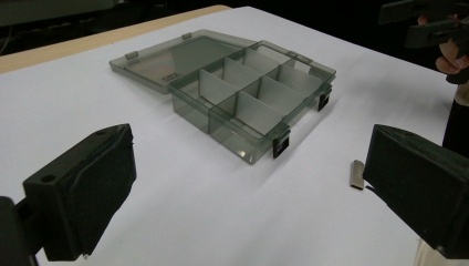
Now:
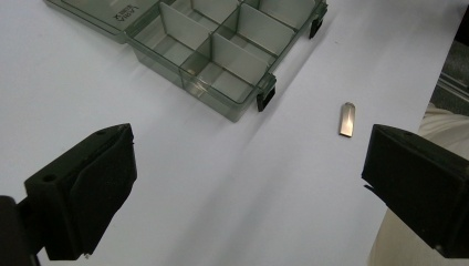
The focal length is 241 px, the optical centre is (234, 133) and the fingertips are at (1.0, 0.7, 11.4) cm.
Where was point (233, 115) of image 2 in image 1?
[251, 156]
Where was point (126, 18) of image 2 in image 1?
[171, 80]
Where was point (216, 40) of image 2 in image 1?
[241, 97]
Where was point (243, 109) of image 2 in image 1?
[260, 152]
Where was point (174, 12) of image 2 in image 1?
[209, 76]
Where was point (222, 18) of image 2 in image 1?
[247, 84]
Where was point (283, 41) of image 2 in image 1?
[296, 103]
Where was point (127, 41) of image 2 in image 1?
[170, 90]
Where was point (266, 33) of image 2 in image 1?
[282, 100]
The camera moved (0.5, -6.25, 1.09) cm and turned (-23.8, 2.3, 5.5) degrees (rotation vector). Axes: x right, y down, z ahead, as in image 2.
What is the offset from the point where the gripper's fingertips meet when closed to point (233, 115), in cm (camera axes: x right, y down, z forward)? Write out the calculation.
In image 1: (251, 156)
Lens distortion: small
With the camera's turn undone = (251, 156) rotated by (23.8, -2.3, -5.5) degrees = (239, 52)
Parallax in y = 52 − 115 = -63 px
Pixels from centre = 52 − 133 = -81 px
Depth = (focal length × move down − pixels from centre × move ahead) ÷ parallax = (241 × (-6.25) − (-81) × 1.09) ÷ (-63) = (-1506.25 − (-88.29)) ÷ (-63) = -1417.96 ÷ (-63) = 22.5 cm
Right of the camera = (x − centre x) × depth ÷ focal length = (233 − 234) × 22.5 ÷ 241 = -0.1 cm
Down from the camera = (y − centre y) × depth ÷ focal length = (115 − 133) × 22.5 ÷ 241 = -1.7 cm
From the fingertips = (right, down, depth) − fingertips = (-0.1, -1.7, 22.5) − (1.0, 0.7, 11.4) = (-1.1, -2.4, 11.1) cm
Between the fingers? no
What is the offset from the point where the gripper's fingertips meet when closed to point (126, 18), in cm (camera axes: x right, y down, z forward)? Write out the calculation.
In image 1: (171, 80)
Lens distortion: small
With the camera's turn undone = (171, 80) rotated by (23.8, -2.3, -5.5) degrees = (135, -36)
Parallax in y = -36 − 18 = -54 px
Pixels from centre = -36 − 133 = -169 px
Depth = (focal length × move down − pixels from centre × move ahead) ÷ parallax = (241 × (-6.25) − (-169) × 1.09) ÷ (-54) = (-1506.25 − (-184.21)) ÷ (-54) = -1322.04 ÷ (-54) = 24.5 cm
Right of the camera = (x − centre x) × depth ÷ focal length = (126 − 234) × 24.5 ÷ 241 = -11.0 cm
Down from the camera = (y − centre y) × depth ÷ focal length = (18 − 133) × 24.5 ÷ 241 = -11.7 cm
From the fingertips = (right, down, depth) − fingertips = (-11.0, -11.7, 24.5) − (1.0, 0.7, 11.4) = (-12.0, -12.4, 13.1) cm
Between the fingers? no
